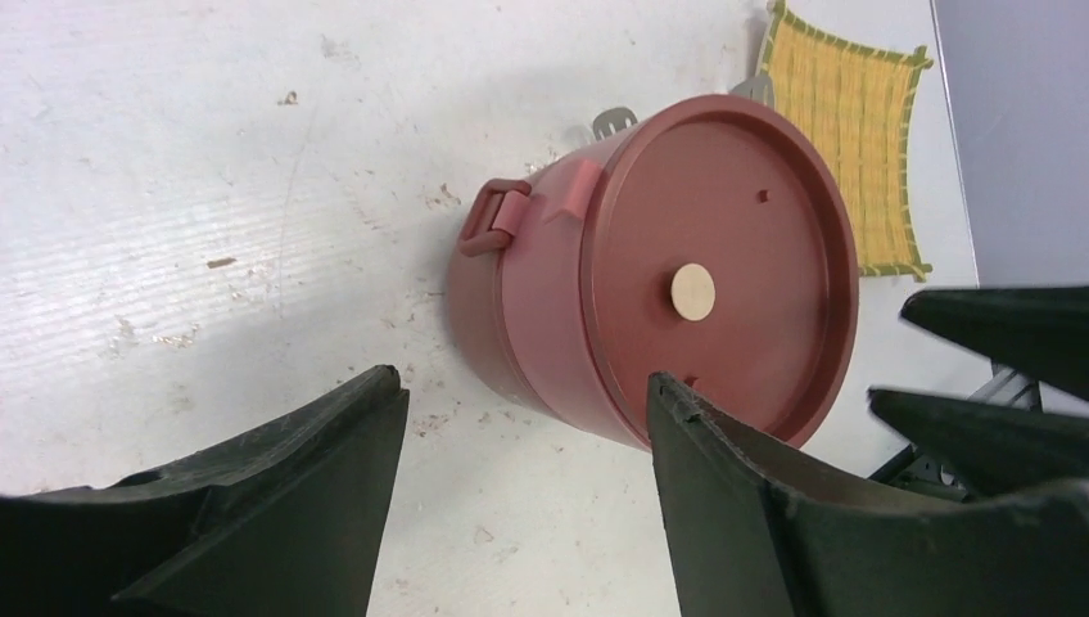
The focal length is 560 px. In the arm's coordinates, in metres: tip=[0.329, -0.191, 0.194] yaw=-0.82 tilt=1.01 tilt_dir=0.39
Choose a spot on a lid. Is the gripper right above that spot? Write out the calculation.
Lid: pixel (719, 269)
Going straight down, the gripper lands at: (374, 353)
Error right in the picture ~ 0.096 m
Error up in the picture ~ 0.037 m
Picture right, in the arm's axes = (cos(yaw), sin(yaw)) = (cos(-0.82), sin(-0.82)) = (0.682, -0.731)
Picture up, in the arm's axes = (-sin(yaw), cos(yaw)) = (0.731, 0.682)
Move = error right * picture right + error up * picture up = 0.096 * (0.682, -0.731) + 0.037 * (0.731, 0.682) = (0.093, -0.045) m
Goal = tip + move = (0.329, -0.191) + (0.093, -0.045) = (0.422, -0.236) m
Length of the move = sqrt(0.093**2 + (-0.045)**2) = 0.103 m
Lined up (within 0.02 m)? 0.103 >= 0.02, so no
